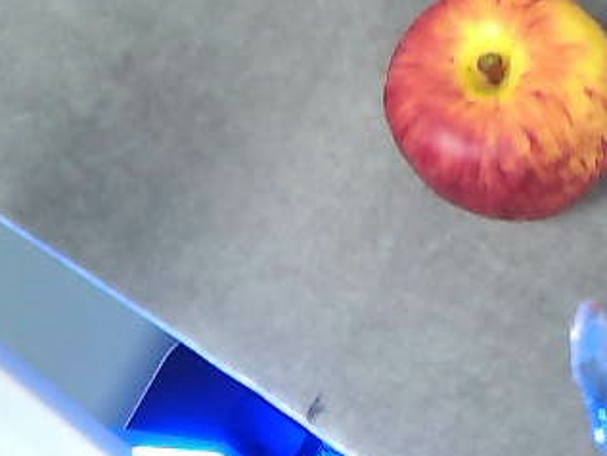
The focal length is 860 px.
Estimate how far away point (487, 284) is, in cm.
29.9
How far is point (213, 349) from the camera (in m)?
0.330
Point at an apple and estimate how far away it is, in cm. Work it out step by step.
Position in the image: (506, 100)
Edge pixels: (422, 13), (593, 184)
Apparent size = √((593 - 422)² + (184 - 13)²) = 242 px
True size ≈ 7.2 cm
Distance from the camera = focal length · true size / apparent size = 860 · 7.2 / 242 = 25.6 cm
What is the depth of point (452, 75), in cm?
25.8
